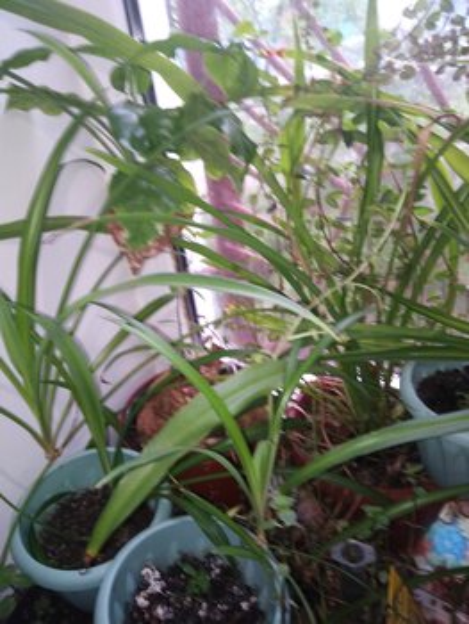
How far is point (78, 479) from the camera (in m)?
0.496
